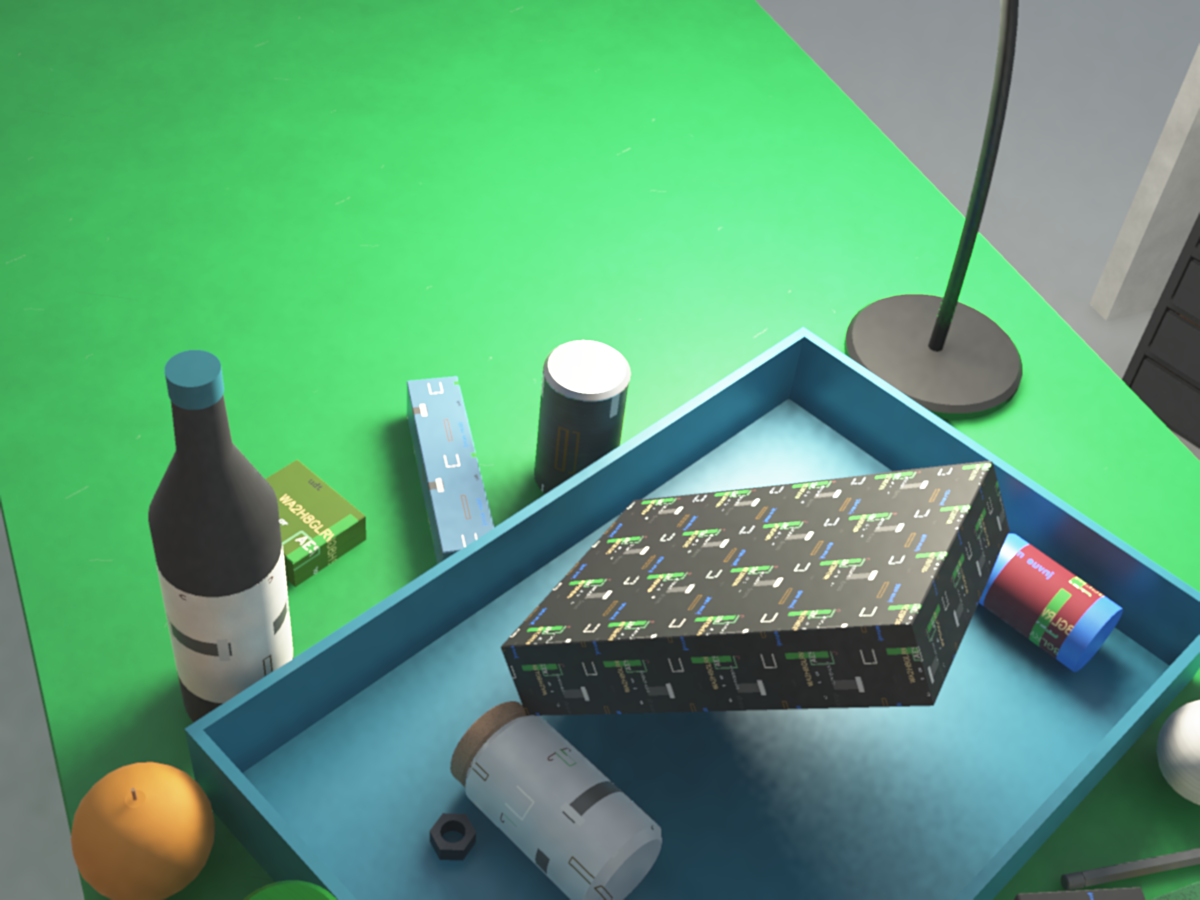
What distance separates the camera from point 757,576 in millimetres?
905

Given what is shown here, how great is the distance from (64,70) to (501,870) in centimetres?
102.1

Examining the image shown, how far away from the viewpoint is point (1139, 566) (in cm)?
107.1

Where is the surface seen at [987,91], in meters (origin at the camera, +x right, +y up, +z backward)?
(0.917, 0.849, -3.465)

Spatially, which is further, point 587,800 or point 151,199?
point 151,199

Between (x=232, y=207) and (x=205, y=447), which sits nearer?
(x=205, y=447)

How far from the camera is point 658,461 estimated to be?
3.770ft

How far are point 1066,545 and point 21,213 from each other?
0.97 m

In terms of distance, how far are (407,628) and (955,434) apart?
454 mm

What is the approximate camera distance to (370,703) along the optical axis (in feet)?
3.31

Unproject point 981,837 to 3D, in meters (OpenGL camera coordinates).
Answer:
(0.255, -0.259, -0.977)

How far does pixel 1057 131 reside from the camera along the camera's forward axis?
3.37m

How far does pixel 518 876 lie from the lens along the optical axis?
92.7cm

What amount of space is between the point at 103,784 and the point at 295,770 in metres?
0.13

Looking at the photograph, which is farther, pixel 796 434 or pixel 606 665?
pixel 796 434

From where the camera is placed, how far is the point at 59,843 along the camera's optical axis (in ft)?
6.28

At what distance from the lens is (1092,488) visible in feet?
4.02

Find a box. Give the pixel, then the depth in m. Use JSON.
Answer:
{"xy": [447, 465], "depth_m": 1.124}

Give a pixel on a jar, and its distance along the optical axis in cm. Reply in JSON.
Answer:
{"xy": [555, 804], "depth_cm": 89.1}
